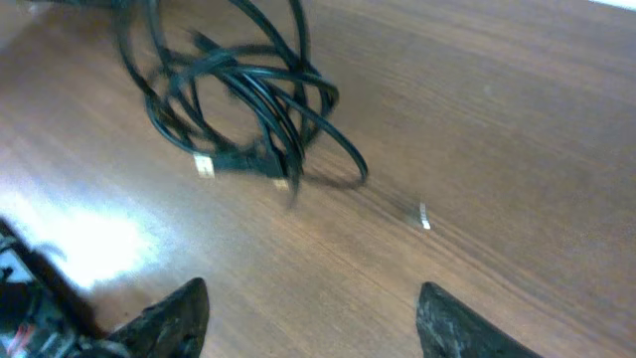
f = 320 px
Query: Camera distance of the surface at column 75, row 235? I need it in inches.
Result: 18.5 inches
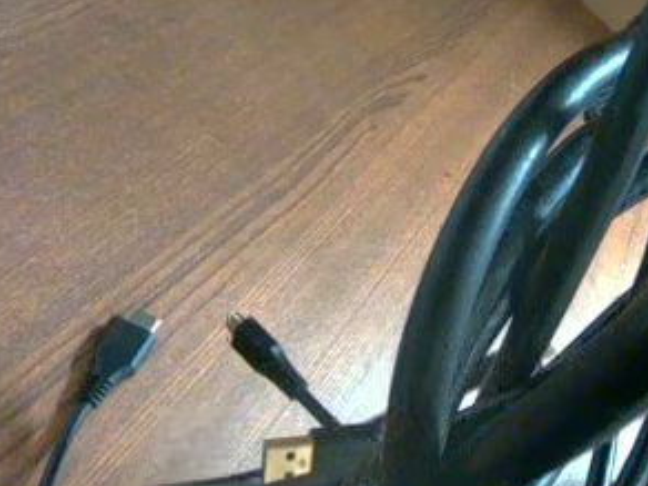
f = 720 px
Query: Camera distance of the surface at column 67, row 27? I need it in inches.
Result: 17.9 inches
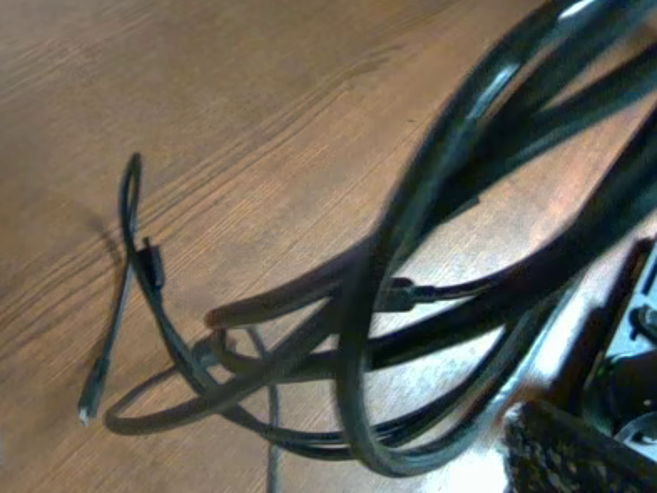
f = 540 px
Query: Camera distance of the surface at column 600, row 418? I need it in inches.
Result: 17.6 inches
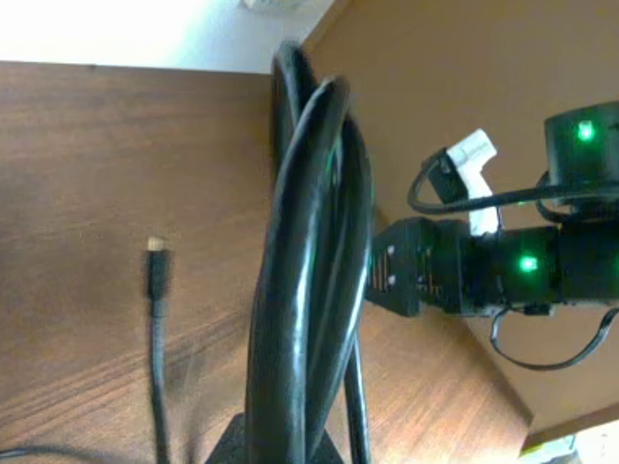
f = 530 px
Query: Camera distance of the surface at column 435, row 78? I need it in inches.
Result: 35.9 inches
